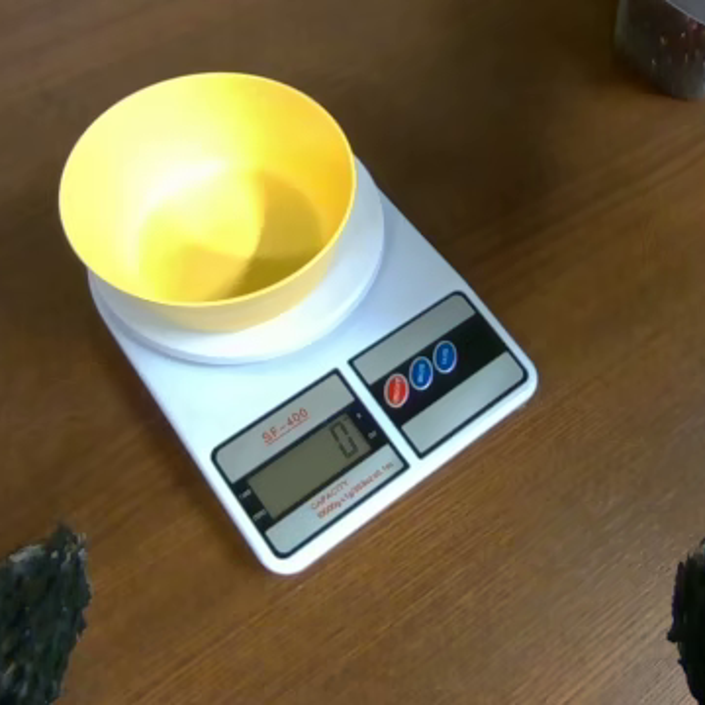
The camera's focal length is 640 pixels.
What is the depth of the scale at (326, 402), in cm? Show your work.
True size: about 15.1 cm
Edges: (178, 433), (439, 256)
Size in the image = sqrt((439 - 178)^2 + (433 - 256)^2) = 315 px
Depth = focal length * true size / size in the image = 640 * 15.1 / 315 = 30.7 cm
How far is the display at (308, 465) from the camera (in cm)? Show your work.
True size: about 5.1 cm
Edges: (259, 500), (357, 431)
Size in the image = sqrt((357 - 259)^2 + (500 - 431)^2) = 120 px
Depth = focal length * true size / size in the image = 640 * 5.1 / 120 = 27.2 cm
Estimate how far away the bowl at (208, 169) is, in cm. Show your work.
True size: about 11.3 cm
Edges: (148, 300), (273, 81)
Size in the image = sqrt((273 - 148)^2 + (300 - 81)^2) = 252 px
Depth = focal length * true size / size in the image = 640 * 11.3 / 252 = 28.7 cm
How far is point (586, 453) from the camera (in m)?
0.306
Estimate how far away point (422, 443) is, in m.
0.287
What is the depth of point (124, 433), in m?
0.299
